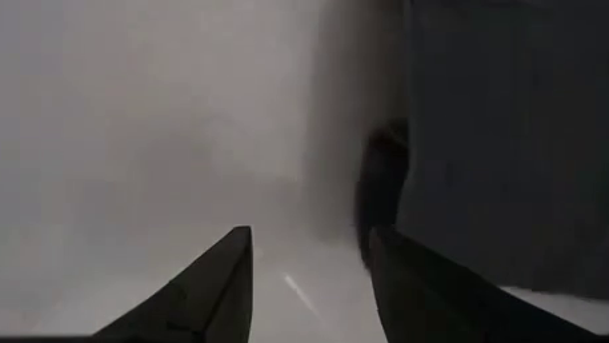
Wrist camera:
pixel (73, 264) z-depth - 175 millimetres
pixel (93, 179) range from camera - 176 millimetres
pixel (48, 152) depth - 170 millimetres
